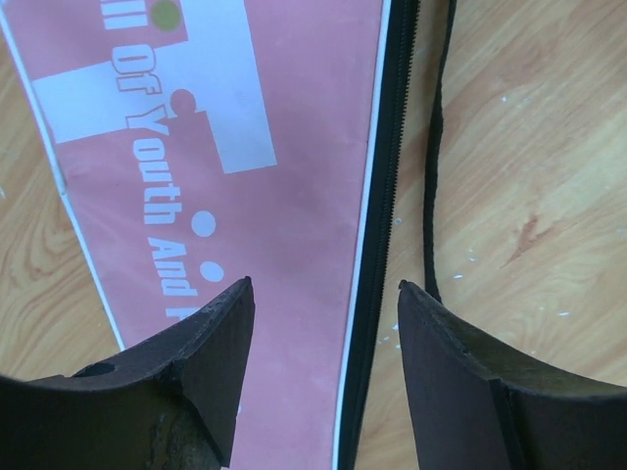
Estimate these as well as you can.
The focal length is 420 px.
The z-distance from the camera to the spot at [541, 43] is 6.6 in.
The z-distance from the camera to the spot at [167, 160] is 7.4 in.
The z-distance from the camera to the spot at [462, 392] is 3.0 in.
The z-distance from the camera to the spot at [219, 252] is 7.8 in.
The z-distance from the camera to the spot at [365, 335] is 8.1 in.
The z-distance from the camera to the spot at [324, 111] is 6.9 in.
